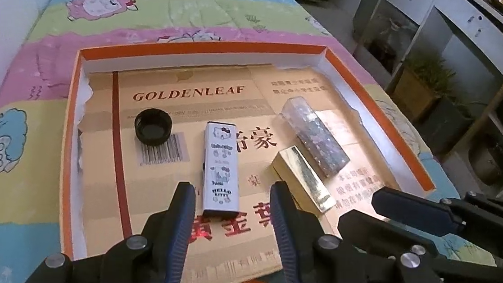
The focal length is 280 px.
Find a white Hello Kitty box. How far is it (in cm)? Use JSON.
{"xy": [221, 168], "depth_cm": 20.1}
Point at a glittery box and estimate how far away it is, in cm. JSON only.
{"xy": [314, 137], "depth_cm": 23.8}
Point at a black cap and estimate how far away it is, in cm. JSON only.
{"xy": [153, 125], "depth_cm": 21.8}
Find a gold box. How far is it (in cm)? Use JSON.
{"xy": [303, 180], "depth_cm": 20.4}
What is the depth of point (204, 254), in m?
0.167
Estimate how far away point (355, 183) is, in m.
0.233
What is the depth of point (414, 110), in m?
1.163
